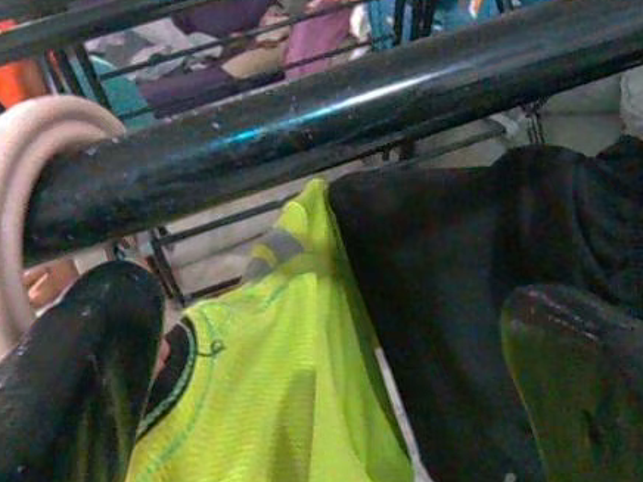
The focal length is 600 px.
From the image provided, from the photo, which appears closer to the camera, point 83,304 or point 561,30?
point 83,304

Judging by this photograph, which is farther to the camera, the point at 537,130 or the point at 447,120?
the point at 537,130

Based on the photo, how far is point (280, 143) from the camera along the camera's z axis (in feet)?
0.35

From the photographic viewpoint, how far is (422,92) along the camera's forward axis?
0.376 ft

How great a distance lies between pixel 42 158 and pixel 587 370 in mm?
85

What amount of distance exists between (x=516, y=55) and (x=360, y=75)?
0.101 feet

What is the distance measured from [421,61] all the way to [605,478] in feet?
0.26

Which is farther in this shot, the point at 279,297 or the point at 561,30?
the point at 279,297

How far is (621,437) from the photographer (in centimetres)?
7.1

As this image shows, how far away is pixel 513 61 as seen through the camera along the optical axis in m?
0.12

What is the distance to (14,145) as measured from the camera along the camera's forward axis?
0.09 m

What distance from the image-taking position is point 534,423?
94mm

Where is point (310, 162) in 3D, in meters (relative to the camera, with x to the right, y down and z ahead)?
(-0.002, -0.014, 0.112)

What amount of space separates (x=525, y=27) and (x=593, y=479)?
0.275 feet

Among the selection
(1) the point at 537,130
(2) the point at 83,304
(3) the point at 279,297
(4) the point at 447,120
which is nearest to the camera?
(2) the point at 83,304

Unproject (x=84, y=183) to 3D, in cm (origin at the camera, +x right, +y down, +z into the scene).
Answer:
(-3.7, -0.9, 9.2)

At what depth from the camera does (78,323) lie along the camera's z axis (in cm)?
7.4

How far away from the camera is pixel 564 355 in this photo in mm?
83

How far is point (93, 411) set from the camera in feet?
0.22

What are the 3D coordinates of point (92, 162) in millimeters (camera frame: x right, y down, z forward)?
(-37, -13, 95)

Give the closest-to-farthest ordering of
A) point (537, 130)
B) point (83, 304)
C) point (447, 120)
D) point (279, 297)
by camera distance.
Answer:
point (83, 304)
point (447, 120)
point (279, 297)
point (537, 130)

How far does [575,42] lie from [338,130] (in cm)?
5.0
